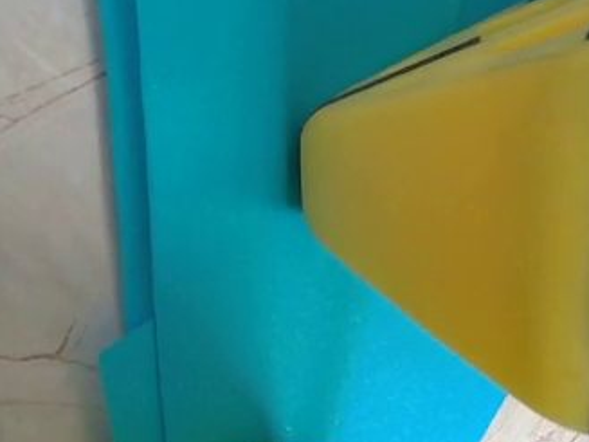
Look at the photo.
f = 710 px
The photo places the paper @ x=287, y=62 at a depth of 3.3 inches.
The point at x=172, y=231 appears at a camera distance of 3.0 inches.
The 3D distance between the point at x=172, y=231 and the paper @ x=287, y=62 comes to 0.9 inches.
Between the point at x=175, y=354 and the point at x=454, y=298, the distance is 1.3 inches.
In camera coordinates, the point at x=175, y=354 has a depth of 3.2 inches.
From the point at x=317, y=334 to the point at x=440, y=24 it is 1.8 inches.
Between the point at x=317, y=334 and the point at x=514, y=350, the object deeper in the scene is the point at x=317, y=334.
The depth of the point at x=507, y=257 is 2.4 inches.
